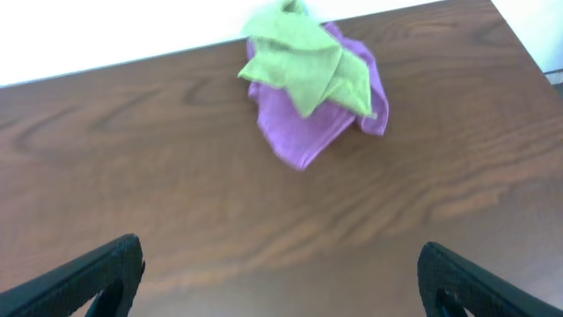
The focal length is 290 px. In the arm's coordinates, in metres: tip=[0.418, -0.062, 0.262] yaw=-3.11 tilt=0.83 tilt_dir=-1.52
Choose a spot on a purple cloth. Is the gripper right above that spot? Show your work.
Purple cloth: at (297, 136)
Where the gripper would land: (282, 274)
Gap right in the image ≈ 0.018 m
Gap up in the image ≈ 0.168 m
Image right, in the arm's axes = (cos(yaw), sin(yaw)) = (cos(-3.11), sin(-3.11)) = (-1.000, -0.032)
Image up, in the arm's axes = (-sin(yaw), cos(yaw)) = (0.032, -1.000)
Move = gap right × image right + gap up × image up = 0.018 × (-1.000, -0.032) + 0.168 × (0.032, -1.000) = (-0.013, -0.169) m
New position = tip + move = (0.418, -0.062) + (-0.013, -0.169) = (0.405, -0.231) m
Length of the move = √((-0.013)² + (-0.169)²) = 0.169 m
Lined up (within 0.02 m)? 0.169 ≥ 0.02, so no
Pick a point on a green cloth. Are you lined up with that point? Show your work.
Green cloth: at (302, 62)
Where the gripper would land: (282, 274)
Gap right in the image ≈ 0.024 m
Gap up in the image ≈ 0.254 m
Image right, in the arm's axes = (cos(yaw), sin(yaw)) = (cos(-3.11), sin(-3.11)) = (-1.000, -0.032)
Image up, in the arm's axes = (-sin(yaw), cos(yaw)) = (0.032, -1.000)
Move = gap right × image right + gap up × image up = 0.024 × (-1.000, -0.032) + 0.254 × (0.032, -1.000) = (-0.016, -0.255) m
New position = tip + move = (0.418, -0.062) + (-0.016, -0.255) = (0.402, -0.317) m
Length of the move = √((-0.016)² + (-0.255)²) = 0.256 m
Lined up (within 0.02 m)? 0.256 ≥ 0.02, so no
